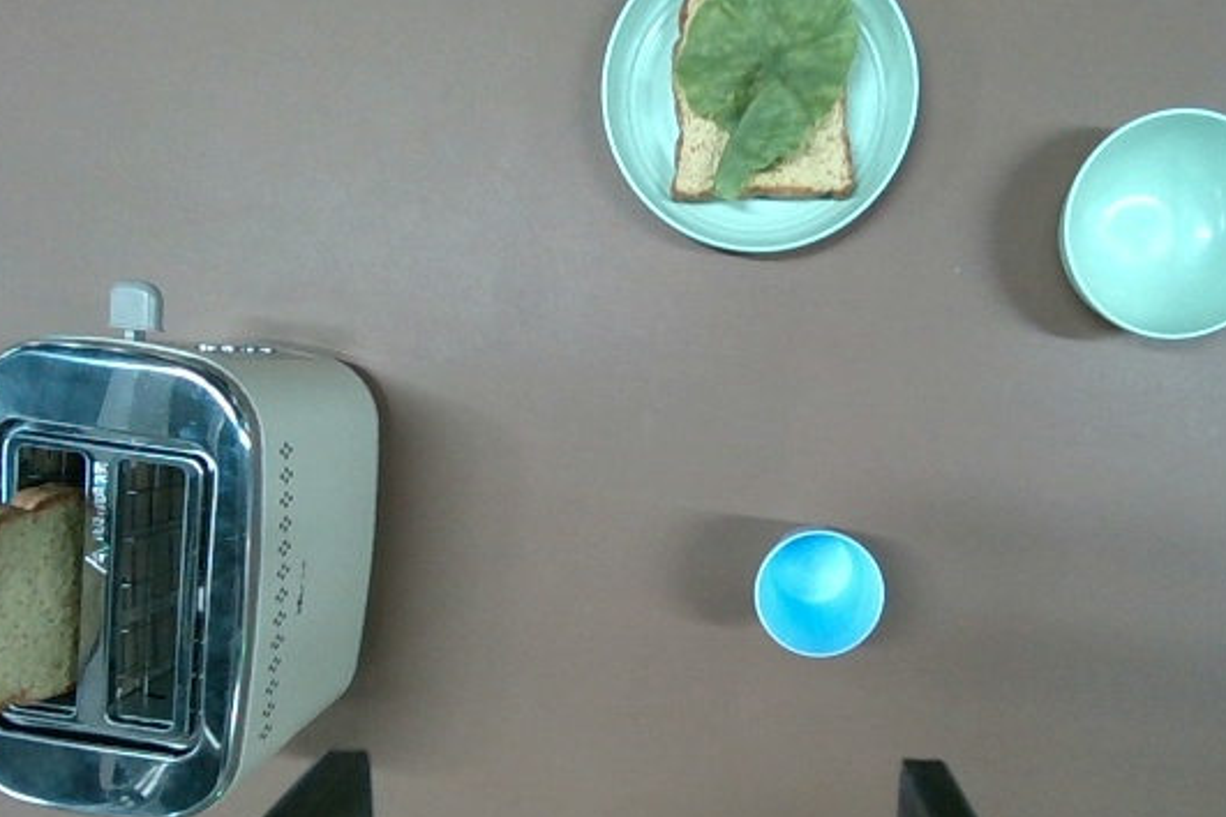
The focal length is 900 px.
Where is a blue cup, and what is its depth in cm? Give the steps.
Position in the image: (820, 587)
Edges: (756, 593), (883, 593)
Size in the image = 883 - 756 = 127 px
Actual size ≈ 8.0 cm
Distance = focal length × actual size / size in the image = 900 × 8.0 / 127 = 56.7 cm
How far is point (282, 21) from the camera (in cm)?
59.4
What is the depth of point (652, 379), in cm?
60.9
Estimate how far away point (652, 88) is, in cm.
57.8
